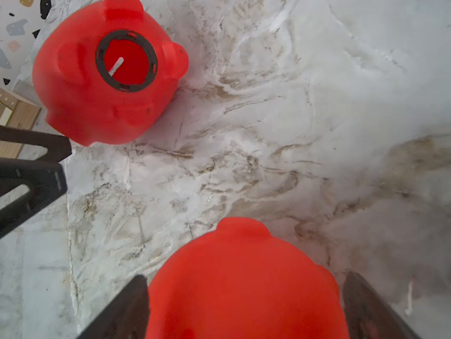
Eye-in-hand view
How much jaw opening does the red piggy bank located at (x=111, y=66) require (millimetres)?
That'd be about 112 millimetres.
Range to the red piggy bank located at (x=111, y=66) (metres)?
Around 0.209 metres.
